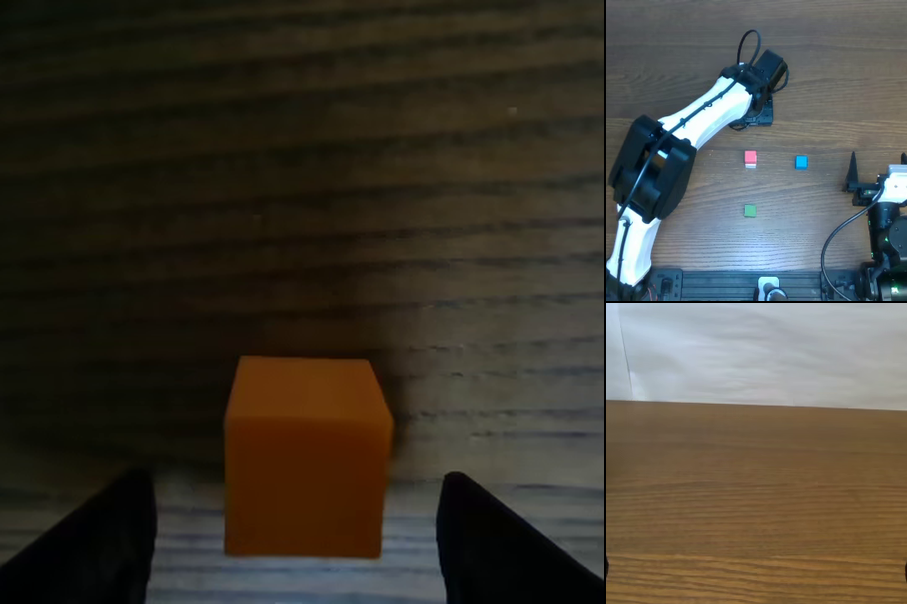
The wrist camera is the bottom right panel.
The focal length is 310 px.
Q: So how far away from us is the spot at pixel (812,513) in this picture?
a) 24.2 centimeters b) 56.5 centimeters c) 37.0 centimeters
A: c)
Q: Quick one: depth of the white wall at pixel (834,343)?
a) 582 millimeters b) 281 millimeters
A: a)
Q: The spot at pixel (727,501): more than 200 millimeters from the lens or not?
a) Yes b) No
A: a)
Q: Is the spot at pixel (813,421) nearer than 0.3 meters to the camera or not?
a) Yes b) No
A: b)
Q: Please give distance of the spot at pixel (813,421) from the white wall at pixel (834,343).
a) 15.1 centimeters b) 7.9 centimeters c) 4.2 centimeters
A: a)
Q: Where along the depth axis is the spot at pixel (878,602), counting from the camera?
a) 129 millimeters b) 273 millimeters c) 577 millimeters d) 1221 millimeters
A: b)
